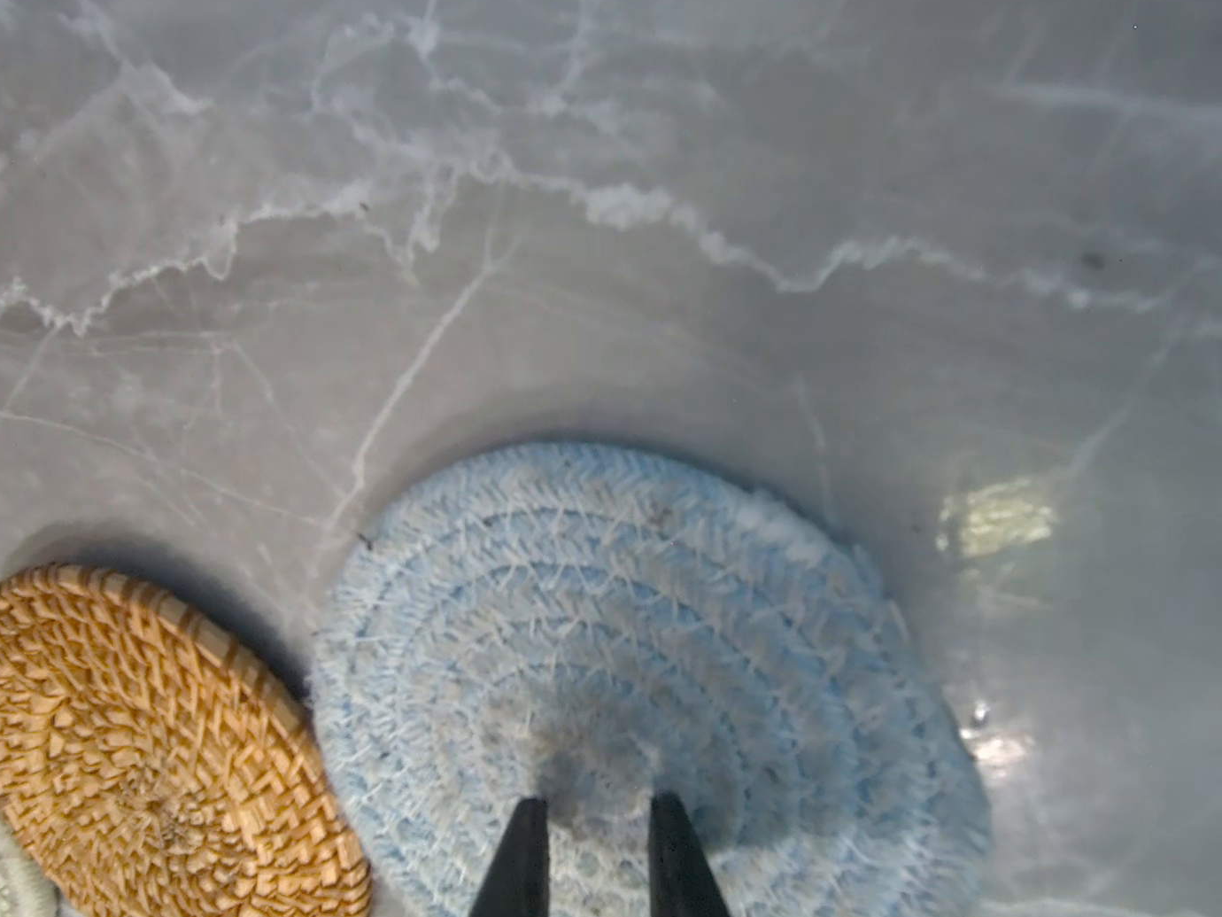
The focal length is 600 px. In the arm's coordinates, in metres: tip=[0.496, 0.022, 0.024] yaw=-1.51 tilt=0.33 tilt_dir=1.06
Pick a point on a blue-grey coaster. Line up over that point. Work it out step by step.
Blue-grey coaster: pixel (607, 608)
Spot straight below the gripper: (609, 803)
Offset right in the picture ≈ -0.001 m
Offset up in the picture ≈ 0.031 m
Picture right, in the arm's axes = (cos(yaw), sin(yaw)) = (cos(-1.51), sin(-1.51)) = (0.061, -0.998)
Picture up, in the arm's axes = (-sin(yaw), cos(yaw)) = (0.998, 0.061)
Move = offset right × picture right + offset up × picture up = -0.001 × (0.061, -0.998) + 0.031 × (0.998, 0.061) = (0.031, 0.003) m
Target = tip + move = (0.496, 0.022) + (0.031, 0.003) = (0.527, 0.025) m
Distance to move = √(0.031² + 0.003²) = 0.031 m
Lined up before moving (within 0.02 m)? 0.031 ≥ 0.02, so no
